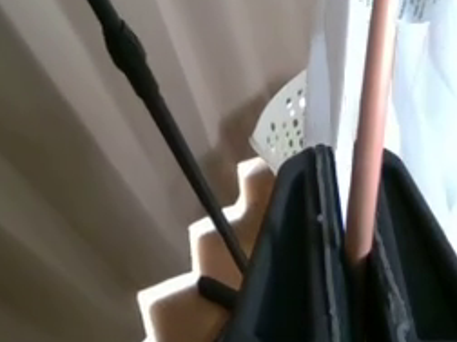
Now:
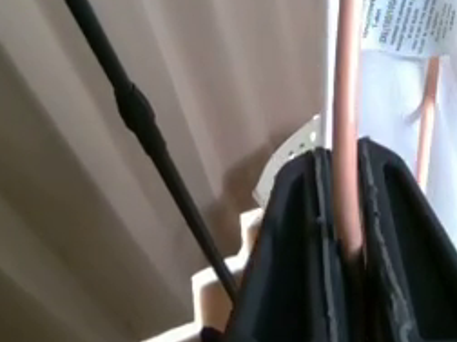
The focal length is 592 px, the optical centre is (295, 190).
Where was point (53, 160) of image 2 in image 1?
[41, 106]
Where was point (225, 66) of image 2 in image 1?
[219, 8]
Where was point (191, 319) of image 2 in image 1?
[188, 269]
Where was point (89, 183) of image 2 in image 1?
[80, 131]
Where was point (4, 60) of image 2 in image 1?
out of view
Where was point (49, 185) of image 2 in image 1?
[38, 132]
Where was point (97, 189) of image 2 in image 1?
[87, 136]
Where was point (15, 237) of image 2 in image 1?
[4, 186]
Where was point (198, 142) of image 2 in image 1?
[192, 88]
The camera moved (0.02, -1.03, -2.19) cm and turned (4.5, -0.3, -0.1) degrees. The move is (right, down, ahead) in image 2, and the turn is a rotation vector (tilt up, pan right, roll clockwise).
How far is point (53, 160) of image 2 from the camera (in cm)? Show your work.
In image 1: (41, 106)
Lens distortion: small
Without the rotation = (41, 106) rotated by (-4.5, 0.3, 0.1) degrees = (47, 153)
Shift in y = 153 − 160 = -7 px, too small to triangulate
Estimated depth ≈ 86.2 cm
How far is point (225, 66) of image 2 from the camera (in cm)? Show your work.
In image 1: (219, 8)
Lens distortion: small
Without the rotation = (219, 8) rotated by (-4.5, 0.3, 0.1) degrees = (224, 58)
Shift in y = 58 − 66 = -8 px, too small to triangulate
Estimated depth ≈ 109.0 cm
